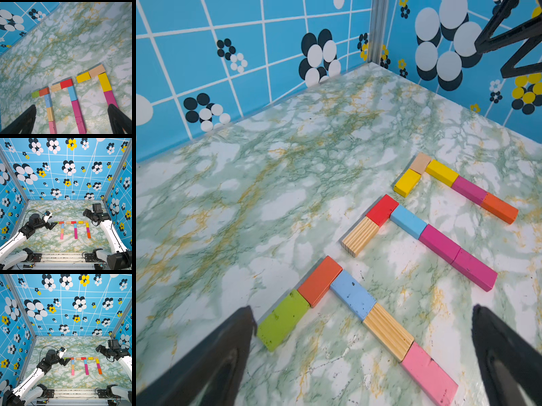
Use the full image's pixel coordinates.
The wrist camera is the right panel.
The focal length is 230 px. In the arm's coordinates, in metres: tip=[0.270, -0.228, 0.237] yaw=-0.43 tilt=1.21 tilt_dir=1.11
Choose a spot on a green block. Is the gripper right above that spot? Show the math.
Green block: at (282, 325)
Spot straight below the gripper: (342, 378)
Gap right in the picture ≈ -0.075 m
Gap up in the picture ≈ 0.046 m
Picture right, in the arm's axes = (cos(yaw), sin(yaw)) = (cos(-0.43), sin(-0.43)) = (0.909, -0.417)
Picture up, in the arm's axes = (-sin(yaw), cos(yaw)) = (0.417, 0.909)
Move = gap right × picture right + gap up × picture up = -0.075 × (0.909, -0.417) + 0.046 × (0.417, 0.909) = (-0.049, 0.073) m
Goal = tip + move = (0.270, -0.228) + (-0.049, 0.073) = (0.221, -0.155) m
Length of the move = √((-0.049)² + 0.073²) = 0.088 m
Lined up (within 0.02 m)? 0.088 ≥ 0.02, so no
